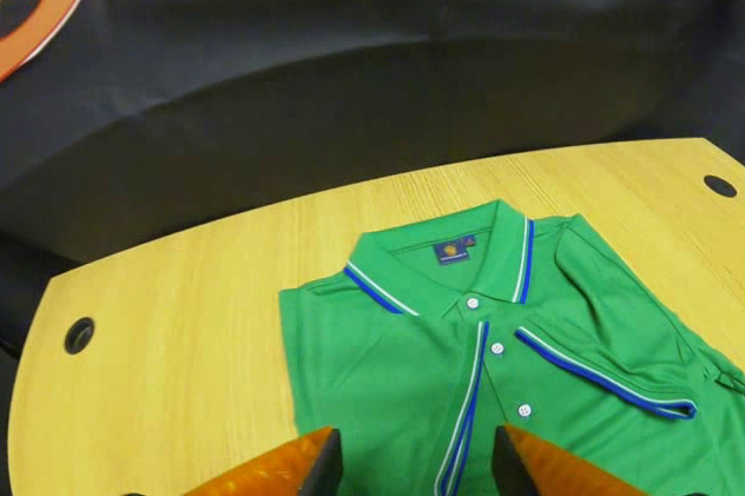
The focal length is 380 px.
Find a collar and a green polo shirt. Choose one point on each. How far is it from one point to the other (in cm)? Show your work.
Collar: at (410, 295), depth ≈ 29.5 cm
Green polo shirt: at (483, 324), depth ≈ 27.0 cm
Difference in the image plane ≈ 5.9 cm
Depth difference = 29.5 - 27.0 = 2.5 cm
Straight-line distance = √(difference in the image plane² + depth difference²) = √(5.9² + 2.5²) = 6.4 cm
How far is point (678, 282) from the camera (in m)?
0.280
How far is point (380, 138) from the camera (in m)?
0.376
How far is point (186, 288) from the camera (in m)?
0.332
